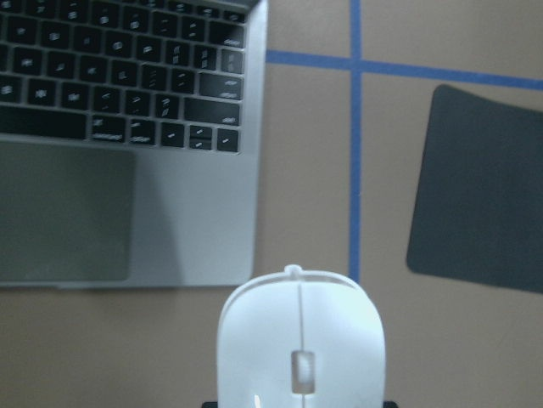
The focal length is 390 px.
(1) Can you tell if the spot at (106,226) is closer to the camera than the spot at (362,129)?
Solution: Yes.
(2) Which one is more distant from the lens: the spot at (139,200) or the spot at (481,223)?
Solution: spot at (481,223)
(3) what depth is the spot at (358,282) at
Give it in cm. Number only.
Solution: 32.0
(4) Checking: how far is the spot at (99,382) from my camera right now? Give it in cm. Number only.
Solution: 26.3
